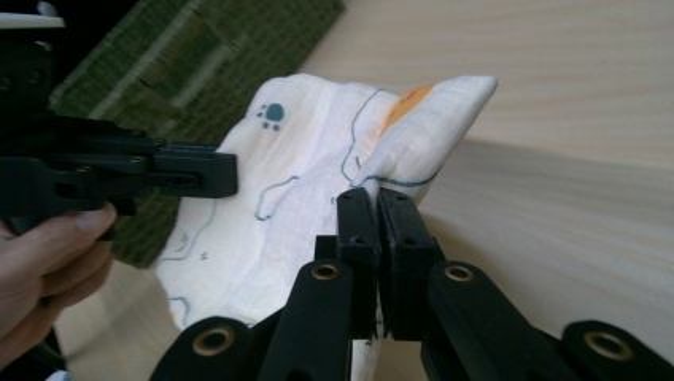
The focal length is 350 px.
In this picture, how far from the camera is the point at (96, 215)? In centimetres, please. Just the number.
16.3
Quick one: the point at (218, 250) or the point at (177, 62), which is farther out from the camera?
point at (177, 62)
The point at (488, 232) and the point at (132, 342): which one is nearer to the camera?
point at (488, 232)
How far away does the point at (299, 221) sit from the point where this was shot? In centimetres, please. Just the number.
15.2
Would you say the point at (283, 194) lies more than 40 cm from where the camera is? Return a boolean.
False
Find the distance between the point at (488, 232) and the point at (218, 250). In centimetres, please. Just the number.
14.5
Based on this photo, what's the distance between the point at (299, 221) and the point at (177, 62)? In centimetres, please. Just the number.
24.6
